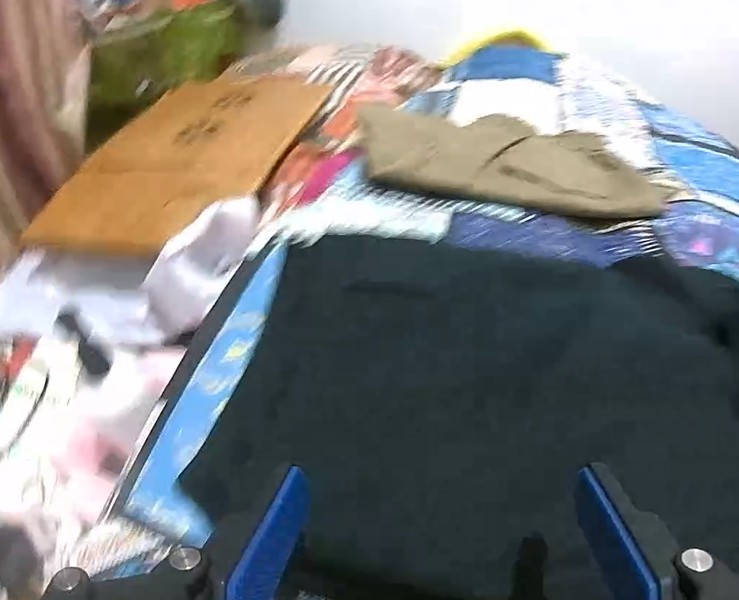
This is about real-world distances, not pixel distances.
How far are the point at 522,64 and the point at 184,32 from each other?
1036mm

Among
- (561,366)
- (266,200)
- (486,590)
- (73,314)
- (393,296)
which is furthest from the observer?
(266,200)

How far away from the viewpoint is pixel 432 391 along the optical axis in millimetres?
193

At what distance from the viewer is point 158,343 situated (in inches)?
17.33

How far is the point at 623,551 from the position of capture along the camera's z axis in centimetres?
6.5

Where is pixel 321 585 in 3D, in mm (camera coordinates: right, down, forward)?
(-22, 107, 145)

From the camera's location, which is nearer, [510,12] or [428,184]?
[428,184]

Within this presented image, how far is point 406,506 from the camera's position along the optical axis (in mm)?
154

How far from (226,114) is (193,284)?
401mm

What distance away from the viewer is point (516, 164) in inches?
17.19

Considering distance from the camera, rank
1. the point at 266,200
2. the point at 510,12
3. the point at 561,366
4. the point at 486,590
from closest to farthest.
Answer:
1. the point at 486,590
2. the point at 561,366
3. the point at 266,200
4. the point at 510,12

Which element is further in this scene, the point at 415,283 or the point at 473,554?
the point at 415,283

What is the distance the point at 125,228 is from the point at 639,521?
0.533m

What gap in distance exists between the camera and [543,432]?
0.578ft

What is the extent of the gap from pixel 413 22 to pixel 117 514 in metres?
1.650

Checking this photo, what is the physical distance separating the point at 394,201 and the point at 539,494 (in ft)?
1.032

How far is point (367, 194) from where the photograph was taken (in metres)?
0.425

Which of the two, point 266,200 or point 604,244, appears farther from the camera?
point 266,200

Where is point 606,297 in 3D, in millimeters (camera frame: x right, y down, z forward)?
(138, -5, 236)

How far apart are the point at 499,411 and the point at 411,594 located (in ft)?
0.291

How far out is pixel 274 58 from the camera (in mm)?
980

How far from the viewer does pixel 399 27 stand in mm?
1398

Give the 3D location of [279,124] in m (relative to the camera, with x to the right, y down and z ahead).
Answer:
(-0.142, -0.265, 0.629)
